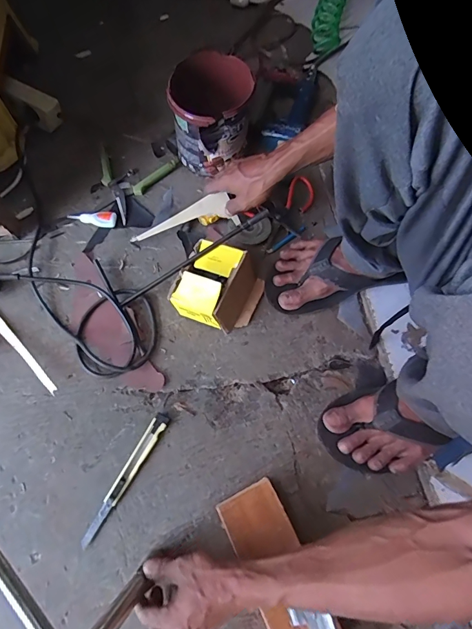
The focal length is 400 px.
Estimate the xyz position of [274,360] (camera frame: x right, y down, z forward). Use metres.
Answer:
(0.058, 0.069, 0.618)

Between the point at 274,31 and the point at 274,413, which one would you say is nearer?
the point at 274,413

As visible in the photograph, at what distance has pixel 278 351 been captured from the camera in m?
0.623

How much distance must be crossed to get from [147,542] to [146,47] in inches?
38.93

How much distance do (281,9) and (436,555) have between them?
1.070 metres

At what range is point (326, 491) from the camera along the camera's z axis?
0.563 meters

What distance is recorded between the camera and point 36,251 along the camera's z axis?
2.158 feet

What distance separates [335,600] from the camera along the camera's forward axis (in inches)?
14.84

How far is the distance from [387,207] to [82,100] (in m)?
0.725

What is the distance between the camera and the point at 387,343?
2.060 ft

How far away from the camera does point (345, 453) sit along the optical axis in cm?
56.2

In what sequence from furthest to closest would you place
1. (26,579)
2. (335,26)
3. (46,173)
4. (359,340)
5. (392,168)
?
(335,26), (46,173), (359,340), (26,579), (392,168)

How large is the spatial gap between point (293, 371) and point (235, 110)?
0.413 meters

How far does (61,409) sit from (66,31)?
83.2cm

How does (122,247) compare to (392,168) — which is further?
(122,247)

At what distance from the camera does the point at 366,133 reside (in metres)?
0.305

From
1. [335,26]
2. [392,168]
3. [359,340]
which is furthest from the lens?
[335,26]

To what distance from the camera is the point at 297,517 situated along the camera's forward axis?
543 mm

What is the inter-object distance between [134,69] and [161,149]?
0.892 ft

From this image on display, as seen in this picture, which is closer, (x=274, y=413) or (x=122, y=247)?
(x=274, y=413)

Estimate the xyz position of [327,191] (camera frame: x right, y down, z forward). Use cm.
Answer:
(17.2, -23.5, 74.1)

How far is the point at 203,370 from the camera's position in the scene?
60.7 cm

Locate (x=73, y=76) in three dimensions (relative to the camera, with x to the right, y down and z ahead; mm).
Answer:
(-350, -513, 801)
